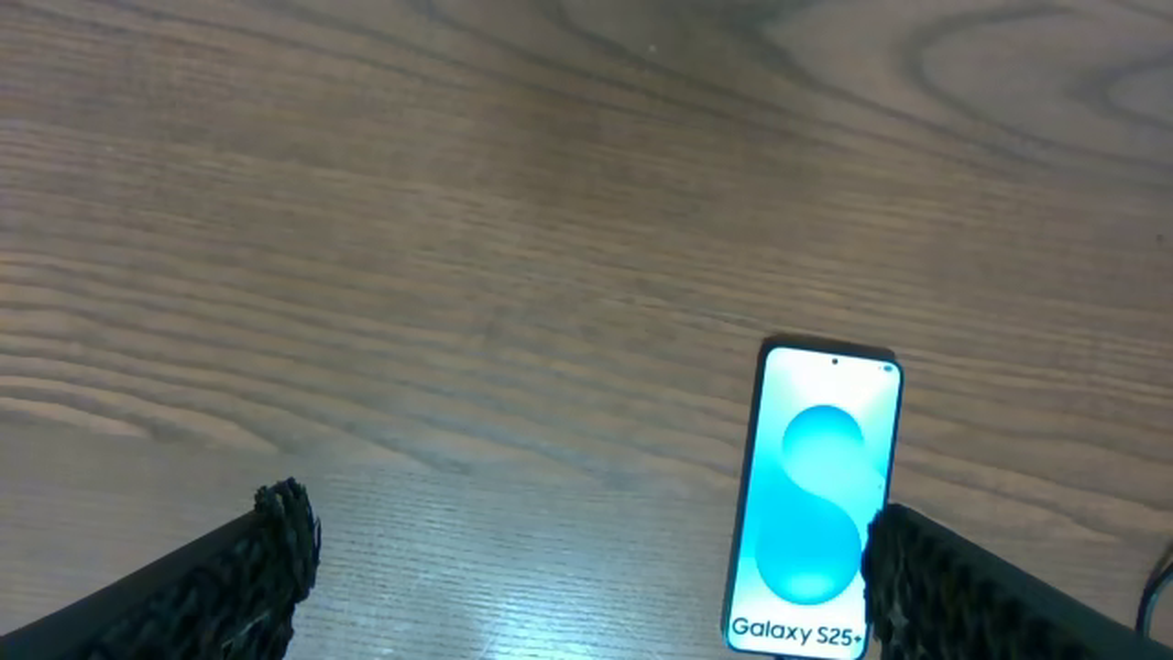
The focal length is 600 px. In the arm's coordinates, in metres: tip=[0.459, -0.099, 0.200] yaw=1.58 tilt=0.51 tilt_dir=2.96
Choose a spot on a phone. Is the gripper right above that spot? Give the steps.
Phone: at (820, 442)
Going straight down, the gripper lands at: (545, 413)
Error right in the image ≈ 0.139 m
Error up in the image ≈ -0.014 m
Image right, in the arm's axes = (cos(yaw), sin(yaw)) = (cos(1.58), sin(1.58)) = (-0.009, 1.000)
Image up, in the arm's axes = (-sin(yaw), cos(yaw)) = (-1.000, -0.009)
Move = error right * image right + error up * image up = 0.139 * (-0.009, 1.000) + (-0.014) * (-1.000, -0.009) = (0.013, 0.139) m
New position = tip + move = (0.459, -0.099) + (0.013, 0.139) = (0.472, 0.040) m
Distance to move = sqrt(0.013^2 + 0.139^2) = 0.140 m
Lined up (within 0.02 m)? 0.140 >= 0.02, so no
